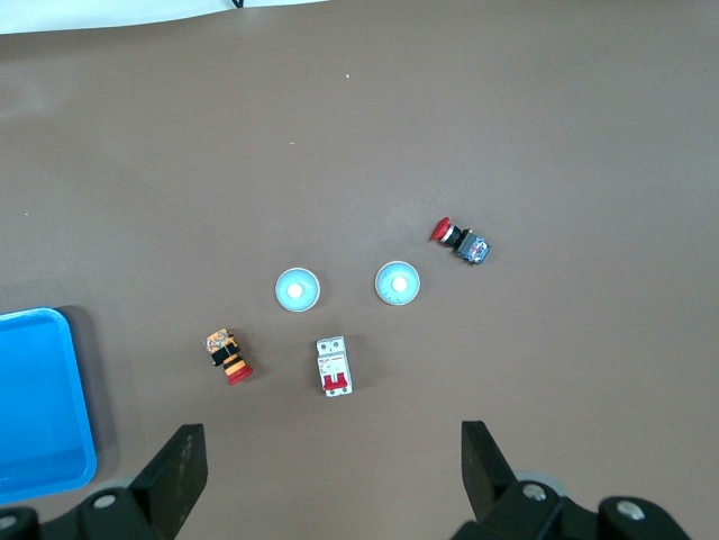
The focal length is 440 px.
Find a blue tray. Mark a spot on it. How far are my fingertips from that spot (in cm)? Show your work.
Where the fingertips would meet: pixel (333, 430), depth ≈ 16.4 cm
Blue tray: pixel (48, 458), depth ≈ 63.8 cm
Forward = object depth - fingertip depth = 63.8 - 16.4 = 47.4 cm
Right of the fingertips ≈ -45.3 cm
Down from the fingertips ≈ 21.7 cm
Total distance = √(forward² + right² + down²) = √(47.4² + (-45.3)² + 21.7²) = 69.1 cm
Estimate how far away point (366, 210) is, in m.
0.639
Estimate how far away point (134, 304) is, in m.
0.639
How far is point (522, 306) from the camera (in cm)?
64.1
